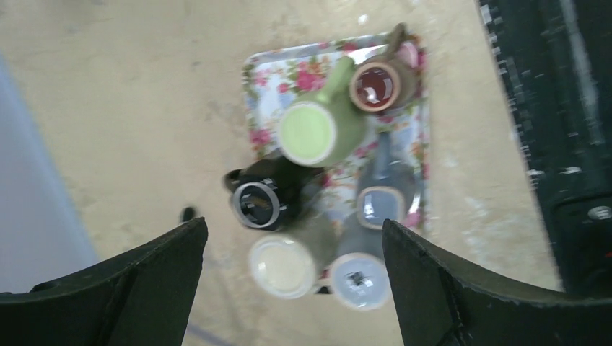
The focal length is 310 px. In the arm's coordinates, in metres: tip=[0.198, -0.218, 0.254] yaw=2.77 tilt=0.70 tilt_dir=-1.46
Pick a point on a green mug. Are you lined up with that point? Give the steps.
Green mug: pixel (318, 130)
Where the gripper would land, going straight down: (375, 153)
Error right in the picture ≈ -0.035 m
Error up in the picture ≈ 0.034 m
Picture right, in the arm's axes = (cos(yaw), sin(yaw)) = (cos(2.77), sin(2.77)) = (-0.932, 0.363)
Picture up, in the arm's axes = (-sin(yaw), cos(yaw)) = (-0.363, -0.932)
Move = error right · picture right + error up · picture up = -0.035 · (-0.932, 0.363) + 0.034 · (-0.363, -0.932) = (0.020, -0.044) m
Goal = tip + move = (0.198, -0.218) + (0.020, -0.044) = (0.218, -0.262) m
Distance to move = √(0.020² + (-0.044)²) = 0.048 m
Lined up (within 0.02 m)? 0.048 ≥ 0.02, so no
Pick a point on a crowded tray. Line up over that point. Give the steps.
Crowded tray: pixel (252, 65)
Where the gripper would land, going straight down: (375, 153)
Error right in the picture ≈ -0.154 m
Error up in the picture ≈ 0.102 m
Picture right, in the arm's axes = (cos(yaw), sin(yaw)) = (cos(2.77), sin(2.77)) = (-0.932, 0.363)
Picture up, in the arm's axes = (-sin(yaw), cos(yaw)) = (-0.363, -0.932)
Move = error right · picture right + error up · picture up = -0.154 · (-0.932, 0.363) + 0.102 · (-0.363, -0.932) = (0.107, -0.151) m
Goal = tip + move = (0.198, -0.218) + (0.107, -0.151) = (0.305, -0.369) m
Distance to move = √(0.107² + (-0.151)²) = 0.185 m
Lined up to begin with (within 0.02 m)? 0.185 ≥ 0.02, so no
